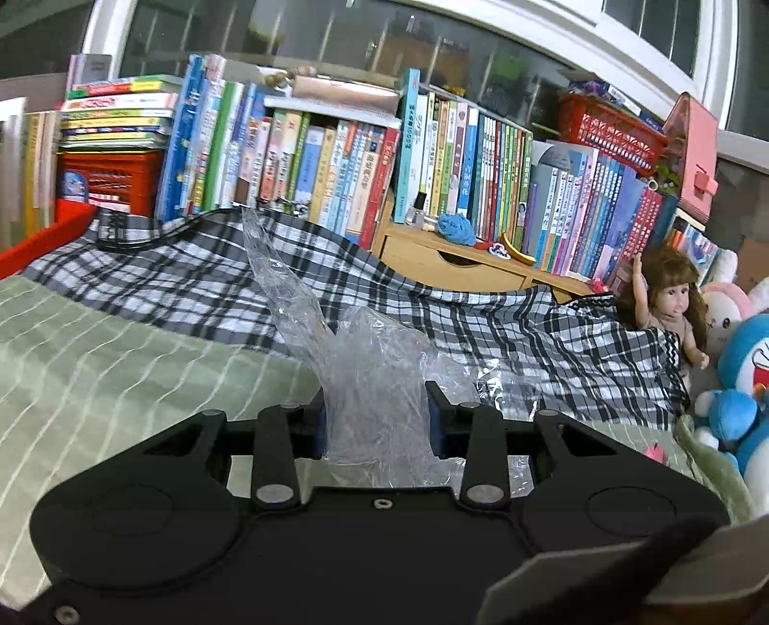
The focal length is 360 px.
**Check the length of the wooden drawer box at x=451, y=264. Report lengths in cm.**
21.2

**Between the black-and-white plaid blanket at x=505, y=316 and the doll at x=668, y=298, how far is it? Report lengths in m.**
0.290

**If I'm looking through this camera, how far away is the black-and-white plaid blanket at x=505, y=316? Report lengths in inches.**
21.8

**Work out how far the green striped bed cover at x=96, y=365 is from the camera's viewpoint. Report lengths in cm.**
23.7

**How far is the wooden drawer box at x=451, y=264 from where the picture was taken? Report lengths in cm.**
56.1

